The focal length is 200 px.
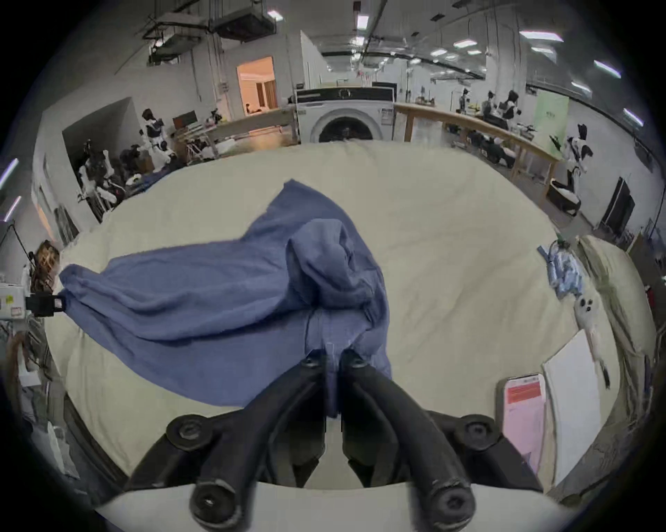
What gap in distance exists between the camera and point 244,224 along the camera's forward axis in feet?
1.123

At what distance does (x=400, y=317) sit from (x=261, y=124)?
59.60 inches

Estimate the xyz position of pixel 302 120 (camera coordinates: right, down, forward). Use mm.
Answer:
(-185, -895, 988)

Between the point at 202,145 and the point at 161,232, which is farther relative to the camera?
the point at 202,145

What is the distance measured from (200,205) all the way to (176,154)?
3.680 meters

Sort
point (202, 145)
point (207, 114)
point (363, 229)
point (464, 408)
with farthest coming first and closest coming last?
point (207, 114)
point (202, 145)
point (363, 229)
point (464, 408)

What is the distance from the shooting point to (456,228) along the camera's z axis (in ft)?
1.011

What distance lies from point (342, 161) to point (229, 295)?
0.506m

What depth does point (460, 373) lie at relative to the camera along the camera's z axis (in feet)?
0.524

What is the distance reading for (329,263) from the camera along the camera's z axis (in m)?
0.158

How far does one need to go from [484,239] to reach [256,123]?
58.79 inches

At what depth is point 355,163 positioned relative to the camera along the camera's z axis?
1.695 feet

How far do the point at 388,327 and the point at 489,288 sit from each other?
0.168 m

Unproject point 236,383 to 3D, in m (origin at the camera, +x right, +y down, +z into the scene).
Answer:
(-0.086, 0.104, 0.141)

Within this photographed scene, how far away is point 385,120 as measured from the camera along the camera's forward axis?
0.957 meters

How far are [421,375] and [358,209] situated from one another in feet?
0.937

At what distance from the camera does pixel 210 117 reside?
235.4 centimetres

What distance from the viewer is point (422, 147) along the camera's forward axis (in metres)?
0.675

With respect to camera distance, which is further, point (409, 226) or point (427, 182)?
point (427, 182)

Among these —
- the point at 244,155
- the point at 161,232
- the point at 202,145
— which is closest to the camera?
the point at 161,232

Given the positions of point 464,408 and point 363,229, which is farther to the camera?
point 363,229

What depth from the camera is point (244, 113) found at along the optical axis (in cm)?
444.6

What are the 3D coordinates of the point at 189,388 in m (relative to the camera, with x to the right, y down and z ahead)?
(-0.140, 0.120, 0.134)
